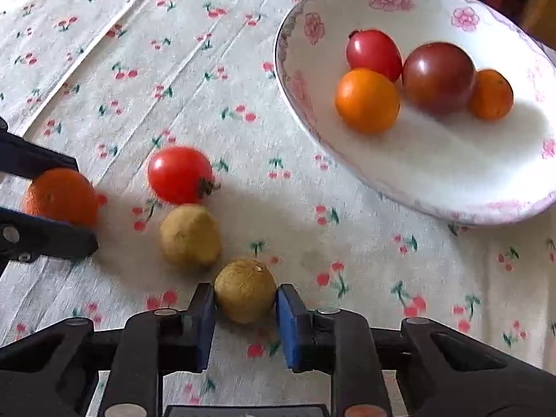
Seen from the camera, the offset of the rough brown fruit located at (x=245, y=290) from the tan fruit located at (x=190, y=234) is 22 mm to the right, 17 mm down and 28 mm back.
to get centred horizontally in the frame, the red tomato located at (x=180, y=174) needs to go right.
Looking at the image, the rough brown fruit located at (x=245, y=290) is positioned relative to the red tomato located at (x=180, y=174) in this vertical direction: down.
